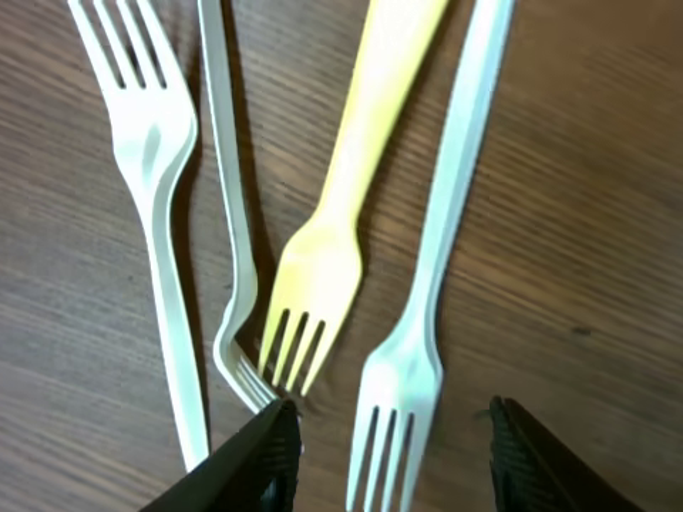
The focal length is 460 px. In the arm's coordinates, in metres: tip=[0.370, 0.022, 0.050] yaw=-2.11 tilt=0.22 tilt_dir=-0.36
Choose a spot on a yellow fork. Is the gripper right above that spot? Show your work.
Yellow fork: at (318, 279)
Where the gripper would land: (403, 316)
Gap right in the image: about -0.027 m
Gap up in the image: about 0.013 m
Image right, in the arm's axes = (cos(yaw), sin(yaw)) = (cos(-2.11), sin(-2.11)) = (-0.513, -0.858)
Image up, in the arm's axes = (-sin(yaw), cos(yaw)) = (0.858, -0.513)
Move = gap right * image right + gap up * image up = -0.027 * (-0.513, -0.858) + 0.013 * (0.858, -0.513) = (0.025, 0.016) m
New position = tip + move = (0.370, 0.022) + (0.025, 0.016) = (0.395, 0.038) m
Distance to move = sqrt(0.025^2 + 0.016^2) = 0.030 m
Lined up (within 0.02 m)? 0.030 >= 0.02, so no
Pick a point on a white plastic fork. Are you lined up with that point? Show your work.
White plastic fork: at (403, 369)
Where the gripper would land: (403, 316)
Gap right in the image: about 0.000 m
Gap up in the image: about -0.018 m
Image right, in the arm's axes = (cos(yaw), sin(yaw)) = (cos(-2.11), sin(-2.11)) = (-0.513, -0.858)
Image up, in the arm's axes = (-sin(yaw), cos(yaw)) = (0.858, -0.513)
Move = gap right * image right + gap up * image up = 0.000 * (-0.513, -0.858) + (-0.018) * (0.858, -0.513) = (-0.015, 0.009) m
New position = tip + move = (0.370, 0.022) + (-0.015, 0.009) = (0.355, 0.031) m
Distance to move = sqrt((-0.015)^2 + 0.009^2) = 0.017 m
Lined up (within 0.02 m)? 0.017 < 0.02, so yes
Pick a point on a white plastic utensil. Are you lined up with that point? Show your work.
White plastic utensil: at (232, 196)
Where the gripper would land: (403, 316)
Gap right in the image: about -0.054 m
Gap up in the image: about 0.038 m
Image right, in the arm's axes = (cos(yaw), sin(yaw)) = (cos(-2.11), sin(-2.11)) = (-0.513, -0.858)
Image up, in the arm's axes = (-sin(yaw), cos(yaw)) = (0.858, -0.513)
Move = gap right * image right + gap up * image up = -0.054 * (-0.513, -0.858) + 0.038 * (0.858, -0.513) = (0.060, 0.027) m
New position = tip + move = (0.370, 0.022) + (0.060, 0.027) = (0.430, 0.049) m
Distance to move = sqrt(0.060^2 + 0.027^2) = 0.066 m
Lined up (within 0.02 m)? 0.066 >= 0.02, so no
